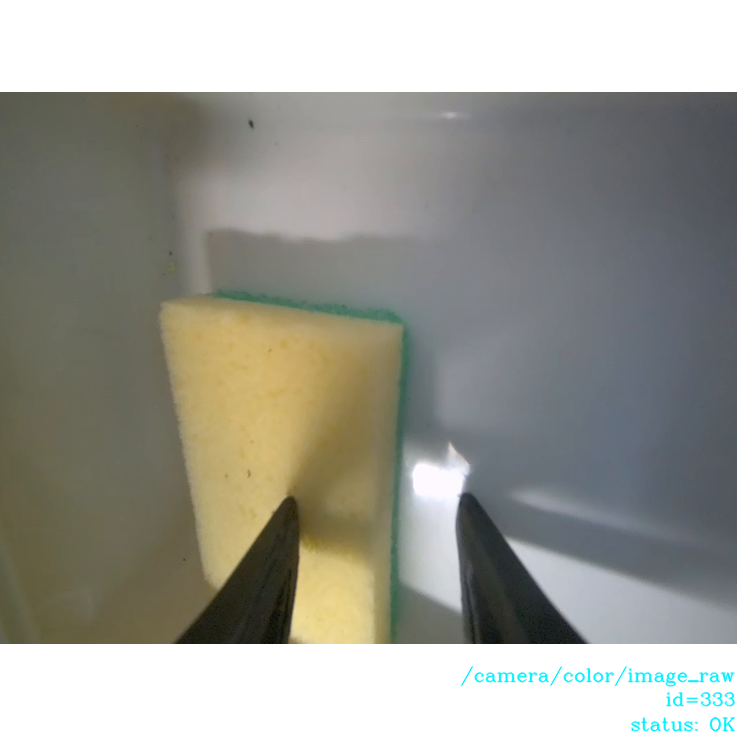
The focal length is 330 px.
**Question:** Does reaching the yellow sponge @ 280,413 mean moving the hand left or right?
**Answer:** left

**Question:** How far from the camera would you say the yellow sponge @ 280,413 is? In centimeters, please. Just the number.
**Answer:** 8.5

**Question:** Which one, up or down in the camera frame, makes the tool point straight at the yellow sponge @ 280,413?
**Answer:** up

